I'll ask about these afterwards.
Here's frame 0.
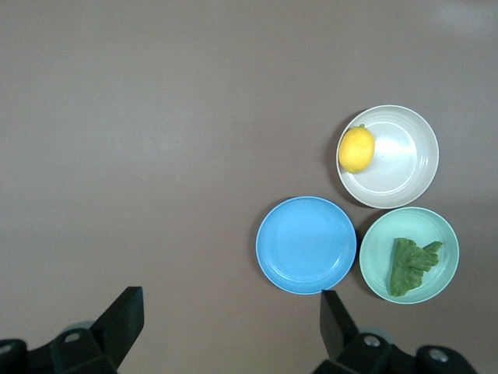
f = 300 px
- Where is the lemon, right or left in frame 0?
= right
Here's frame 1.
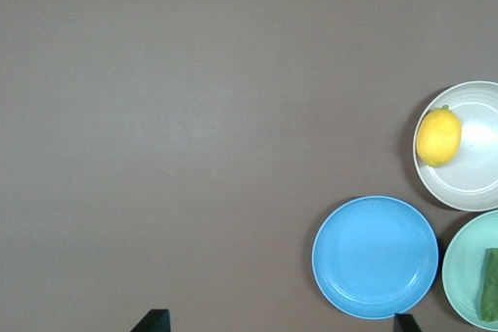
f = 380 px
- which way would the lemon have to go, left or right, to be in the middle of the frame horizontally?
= left
